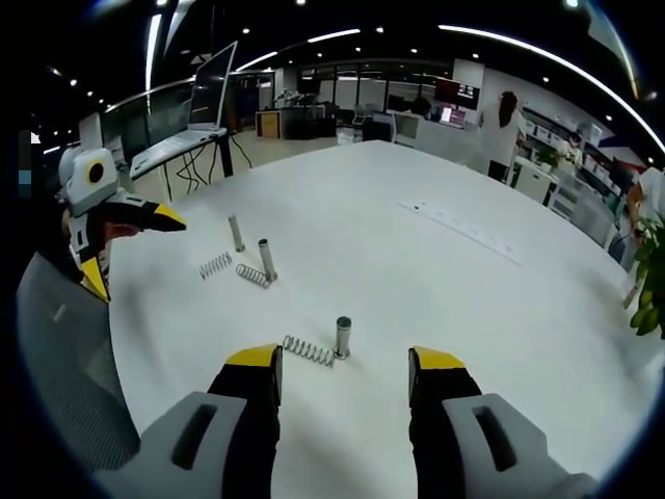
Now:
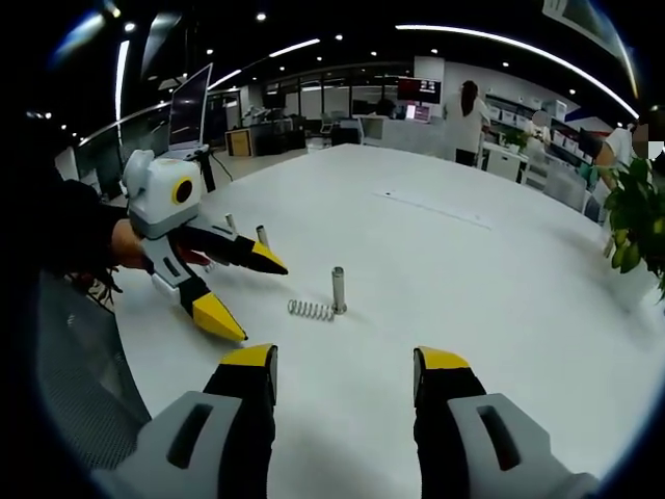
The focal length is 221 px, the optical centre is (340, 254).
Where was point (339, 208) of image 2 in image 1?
[360, 218]
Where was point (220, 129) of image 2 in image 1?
[251, 108]
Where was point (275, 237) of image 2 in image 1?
[282, 245]
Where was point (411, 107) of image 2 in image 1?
[447, 110]
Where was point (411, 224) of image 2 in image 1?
[438, 249]
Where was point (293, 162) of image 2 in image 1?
[319, 155]
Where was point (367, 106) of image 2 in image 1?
[402, 103]
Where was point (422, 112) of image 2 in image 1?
[457, 116]
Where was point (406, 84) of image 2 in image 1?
[444, 86]
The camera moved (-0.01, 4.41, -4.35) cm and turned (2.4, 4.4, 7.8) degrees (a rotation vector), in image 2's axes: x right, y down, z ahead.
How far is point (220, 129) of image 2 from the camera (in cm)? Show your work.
Match in image 1: (251, 108)
Lens distortion: too large to triangulate
Depth by eye ≈ 469.3 cm
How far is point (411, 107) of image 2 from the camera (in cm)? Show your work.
Match in image 1: (447, 110)
Lens distortion: too large to triangulate
Depth by eye ≈ 268.7 cm
